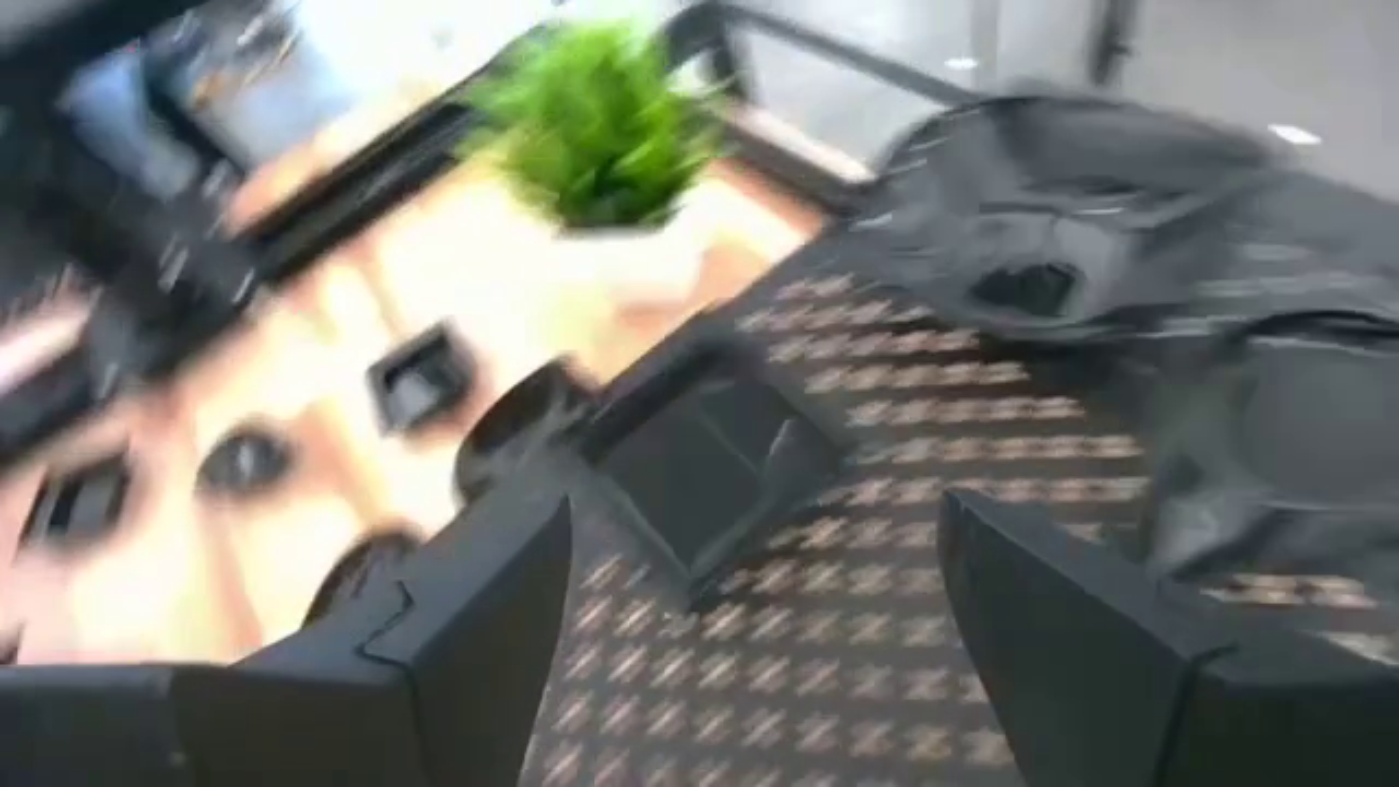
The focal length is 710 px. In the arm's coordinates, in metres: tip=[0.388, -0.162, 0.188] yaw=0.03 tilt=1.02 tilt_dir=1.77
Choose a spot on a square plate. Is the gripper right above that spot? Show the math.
Square plate: pixel (711, 464)
Where the gripper would land: (814, 638)
Gap right in the picture ~ -0.023 m
Gap up in the picture ~ 0.047 m
Picture right, in the arm's axes = (cos(yaw), sin(yaw)) = (cos(0.03), sin(0.03)) = (1.000, 0.030)
Picture up, in the arm's axes = (-sin(yaw), cos(yaw)) = (-0.030, 1.000)
Move = gap right * picture right + gap up * picture up = -0.023 * (1.000, 0.030) + 0.047 * (-0.030, 1.000) = (-0.024, 0.046) m
New position = tip + move = (0.388, -0.162) + (-0.024, 0.046) = (0.364, -0.116) m
Length of the move = sqrt((-0.024)**2 + 0.046**2) = 0.052 m
Lined up (within 0.02 m)? 0.052 >= 0.02, so no
